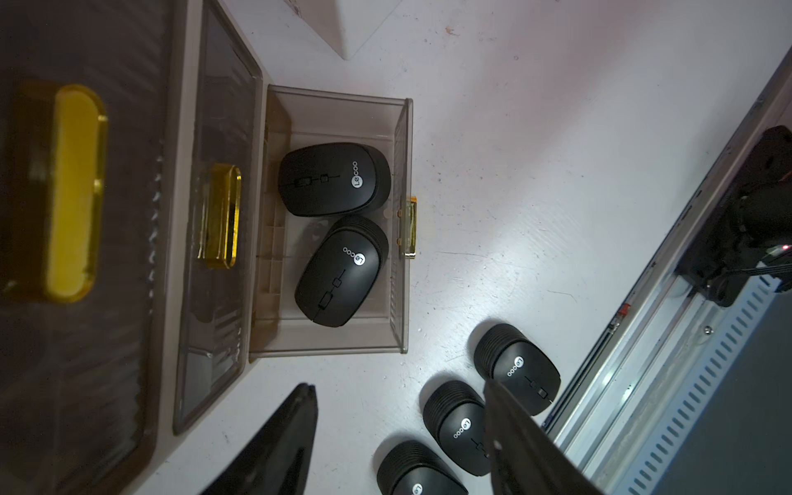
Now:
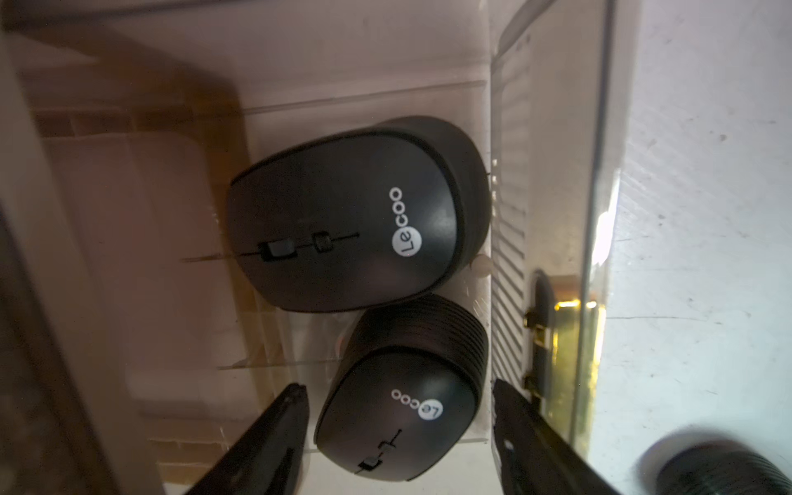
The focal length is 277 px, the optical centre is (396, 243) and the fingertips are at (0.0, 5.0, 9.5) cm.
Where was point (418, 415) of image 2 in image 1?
[353, 261]
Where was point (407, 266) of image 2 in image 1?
[356, 192]
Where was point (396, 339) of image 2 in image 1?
[347, 227]
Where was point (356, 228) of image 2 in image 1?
[338, 173]
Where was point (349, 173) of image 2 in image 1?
[338, 154]
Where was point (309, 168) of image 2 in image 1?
[319, 152]
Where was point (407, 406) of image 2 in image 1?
[349, 256]
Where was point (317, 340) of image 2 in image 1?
[302, 246]
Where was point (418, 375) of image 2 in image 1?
[355, 242]
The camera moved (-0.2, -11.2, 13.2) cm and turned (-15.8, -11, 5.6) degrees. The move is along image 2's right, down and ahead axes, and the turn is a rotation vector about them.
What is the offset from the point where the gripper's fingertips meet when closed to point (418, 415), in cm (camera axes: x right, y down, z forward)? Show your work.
Same point in image 1: (353, 261)
Lens distortion: small
With the camera's turn undone = (353, 261) rotated by (15.8, 11, -5.6) degrees = (405, 185)
Disparity in y = 185 - 415 = -230 px
Pixels from centre = 185 - 243 = -58 px
Depth = (focal length · move down - pixels from centre · move ahead) / disparity = (277 · (-11.2) - (-58) · 13.2) / (-230) = (-3102.4 - (-765.6)) / (-230) = -2336.8 / (-230) = 10.2 cm
Right of the camera ≈ 0.8 cm
Down from the camera ≈ 6.0 cm
Offset = (right, down, depth) - fingertips = (0.8, 6.0, 10.2) - (0.0, 5.0, 9.5) = (0.8, 1.0, 0.7) cm
Between the fingers? yes
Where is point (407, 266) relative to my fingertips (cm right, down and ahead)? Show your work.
Same point in image 1: (356, 192)
Lens distortion: small
With the camera's turn undone = (356, 192) rotated by (15.8, 11, -5.6) degrees = (399, 110)
Disparity in y = 110 - 266 = -156 px
Pixels from centre = 110 - 243 = -133 px
Depth = (focal length · move down - pixels from centre · move ahead) / disparity = (277 · (-11.2) - (-133) · 13.2) / (-156) = (-3102.4 - (-1755.6)) / (-156) = -1346.8 / (-156) = 8.6 cm
Right of the camera = (x - centre x) · depth / focal length = (407 - 396) · 8.6 / 277 = 0.3 cm
Down from the camera = (y - centre y) · depth / focal length = (266 - 243) · 8.6 / 277 = 0.7 cm
Offset = (right, down, depth) - fingertips = (0.3, 0.7, 8.6) - (0.0, 5.0, 9.5) = (0.3, -4.3, -0.9) cm
Between the fingers? no
